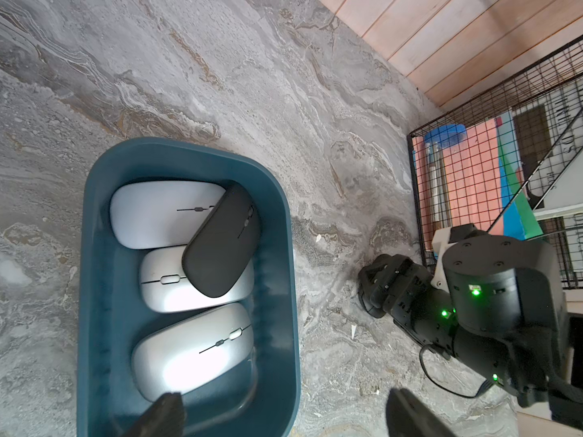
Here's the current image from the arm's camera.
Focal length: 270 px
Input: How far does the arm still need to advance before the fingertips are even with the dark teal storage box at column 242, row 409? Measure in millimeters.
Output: 113
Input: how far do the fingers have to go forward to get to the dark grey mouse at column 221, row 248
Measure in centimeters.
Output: 14.7
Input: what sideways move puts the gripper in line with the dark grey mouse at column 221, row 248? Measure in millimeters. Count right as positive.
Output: -55
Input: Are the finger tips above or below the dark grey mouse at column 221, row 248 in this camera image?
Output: below
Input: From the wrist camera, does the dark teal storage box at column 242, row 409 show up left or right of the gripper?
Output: left
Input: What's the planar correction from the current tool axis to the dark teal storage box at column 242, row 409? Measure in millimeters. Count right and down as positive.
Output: -43, 175
